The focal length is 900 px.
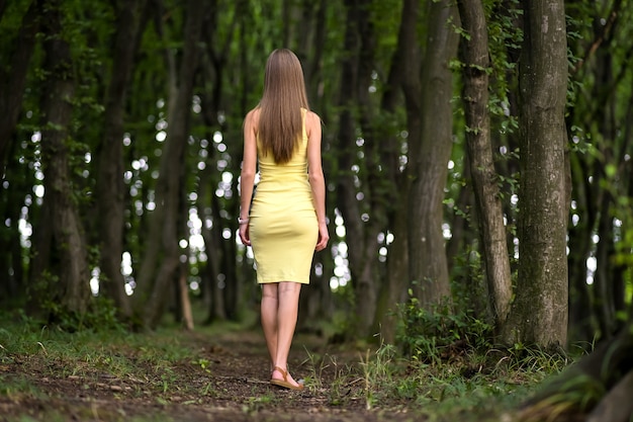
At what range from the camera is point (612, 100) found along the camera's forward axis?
17.7 metres

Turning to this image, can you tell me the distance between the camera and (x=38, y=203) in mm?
23906

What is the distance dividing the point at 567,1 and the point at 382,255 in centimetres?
1293

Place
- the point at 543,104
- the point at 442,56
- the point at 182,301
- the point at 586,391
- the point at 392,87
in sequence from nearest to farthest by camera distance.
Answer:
the point at 586,391 → the point at 543,104 → the point at 442,56 → the point at 392,87 → the point at 182,301

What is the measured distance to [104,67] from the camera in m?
20.7

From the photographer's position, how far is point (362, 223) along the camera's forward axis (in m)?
18.2

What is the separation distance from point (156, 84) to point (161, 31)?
7875 millimetres

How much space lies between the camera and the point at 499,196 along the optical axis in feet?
25.7

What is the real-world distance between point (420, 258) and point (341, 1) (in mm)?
12536

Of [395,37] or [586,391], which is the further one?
[395,37]

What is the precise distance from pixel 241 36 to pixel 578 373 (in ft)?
63.3

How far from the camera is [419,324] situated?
8555 mm

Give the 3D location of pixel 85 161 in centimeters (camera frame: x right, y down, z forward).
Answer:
(-317, -68, 1232)

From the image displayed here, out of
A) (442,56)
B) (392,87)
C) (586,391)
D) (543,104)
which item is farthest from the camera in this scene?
(392,87)

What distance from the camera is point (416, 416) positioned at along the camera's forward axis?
16.7ft

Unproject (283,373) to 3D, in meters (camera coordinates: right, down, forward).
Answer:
(-0.26, 1.30, 7.18)

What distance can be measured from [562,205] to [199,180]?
1636 cm

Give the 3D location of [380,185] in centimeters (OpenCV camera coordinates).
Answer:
(117, -46, 1628)

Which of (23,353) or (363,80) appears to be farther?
(363,80)

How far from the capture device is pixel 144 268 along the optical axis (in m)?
16.0

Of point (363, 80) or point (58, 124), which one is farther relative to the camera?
point (363, 80)

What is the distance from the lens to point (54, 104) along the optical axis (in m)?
12.0

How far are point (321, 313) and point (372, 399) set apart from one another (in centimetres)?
2068
